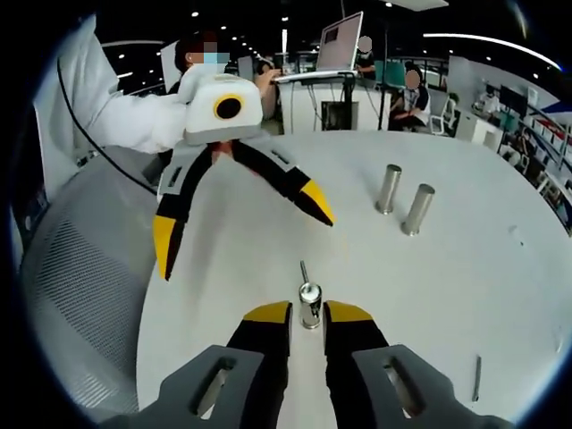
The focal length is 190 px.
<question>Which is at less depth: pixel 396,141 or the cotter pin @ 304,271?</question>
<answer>The cotter pin @ 304,271</answer>
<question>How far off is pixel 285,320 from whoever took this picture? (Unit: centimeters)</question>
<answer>9 cm</answer>
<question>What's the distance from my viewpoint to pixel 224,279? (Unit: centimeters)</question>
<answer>18 cm</answer>
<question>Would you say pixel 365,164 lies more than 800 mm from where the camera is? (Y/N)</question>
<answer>N</answer>
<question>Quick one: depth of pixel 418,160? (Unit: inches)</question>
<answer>14 in</answer>
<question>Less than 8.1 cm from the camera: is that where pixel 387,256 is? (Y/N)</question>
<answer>N</answer>
